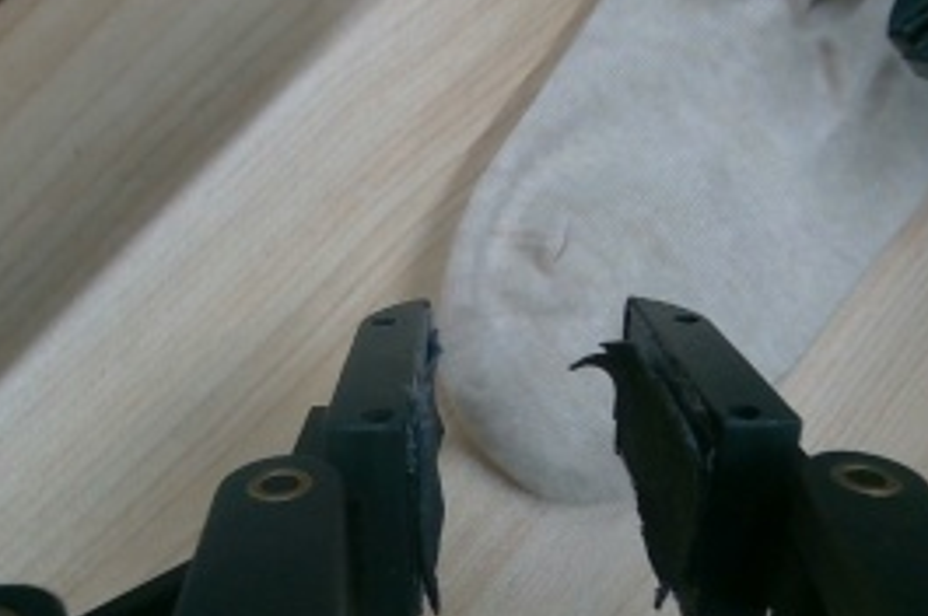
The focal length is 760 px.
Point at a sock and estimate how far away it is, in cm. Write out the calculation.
Position in the image: (709, 176)
Endpoints: (537, 100), (835, 304)
Size in pixels = sqrt((835 - 537)^2 + (304 - 100)^2) = 361 px
Physical size ≈ 8.1 cm
Distance = focal length * physical size / size in pixels = 760 * 8.1 / 361 = 17.1 cm
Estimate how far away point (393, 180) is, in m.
0.150
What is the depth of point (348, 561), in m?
0.067
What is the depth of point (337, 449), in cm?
7.8
